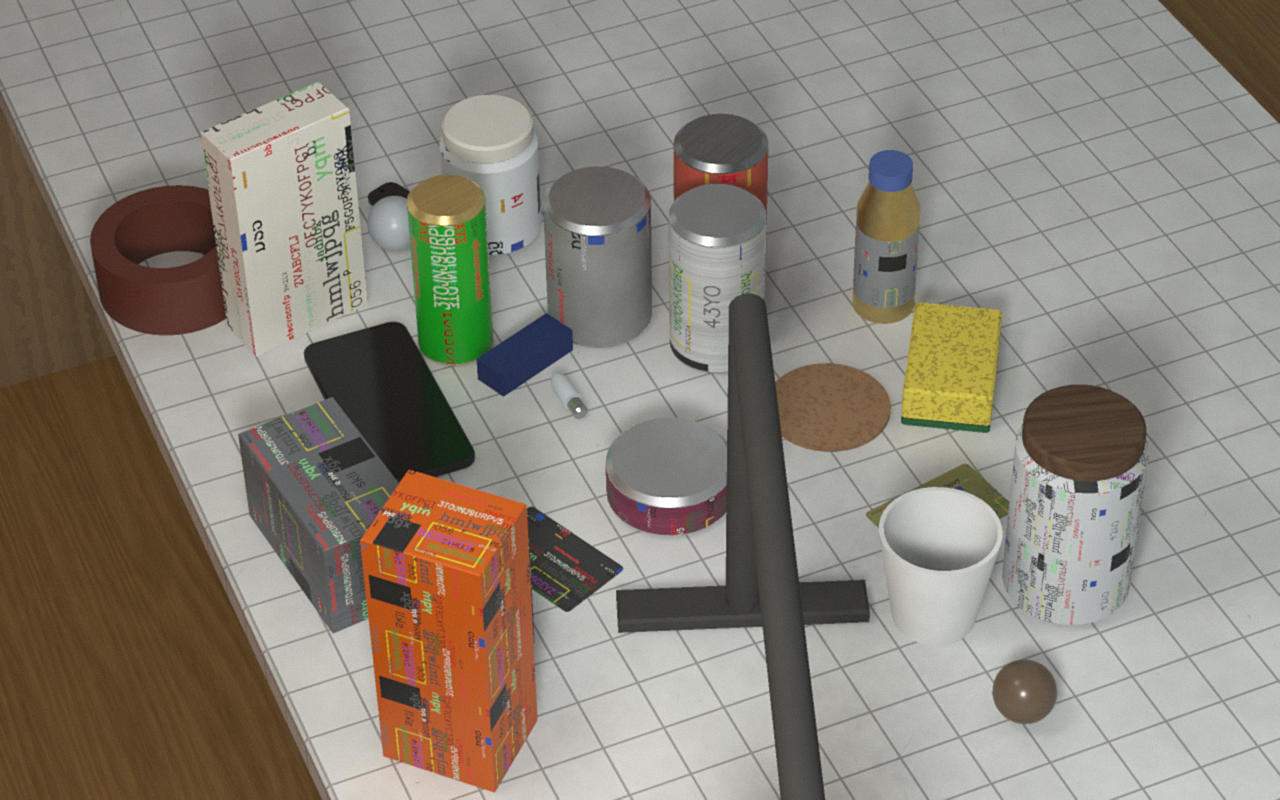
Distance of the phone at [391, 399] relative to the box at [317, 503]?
~19 centimeters
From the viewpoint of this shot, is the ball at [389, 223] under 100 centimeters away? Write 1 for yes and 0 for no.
0
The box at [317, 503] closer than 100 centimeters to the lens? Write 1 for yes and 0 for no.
0
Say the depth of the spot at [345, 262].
~210 centimeters
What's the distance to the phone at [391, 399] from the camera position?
~205 centimeters
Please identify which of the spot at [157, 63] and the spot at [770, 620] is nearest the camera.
The spot at [770, 620]
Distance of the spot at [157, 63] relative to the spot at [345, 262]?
~35 centimeters
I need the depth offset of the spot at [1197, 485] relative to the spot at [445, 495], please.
~27 centimeters
